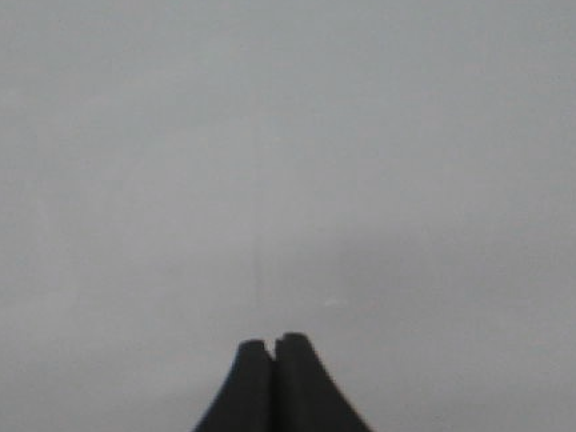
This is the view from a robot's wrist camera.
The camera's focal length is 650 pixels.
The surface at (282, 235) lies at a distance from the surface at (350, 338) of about 5.5 cm.
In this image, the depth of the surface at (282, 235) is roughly 24.1 cm.
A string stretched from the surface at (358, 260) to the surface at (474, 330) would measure 5.8 cm.
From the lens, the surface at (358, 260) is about 24.6 cm away.
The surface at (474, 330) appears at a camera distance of 26.2 cm.
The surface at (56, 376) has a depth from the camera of 27.1 cm.
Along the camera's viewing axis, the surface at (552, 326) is 26.1 cm out.
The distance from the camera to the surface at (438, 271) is 24.9 cm.
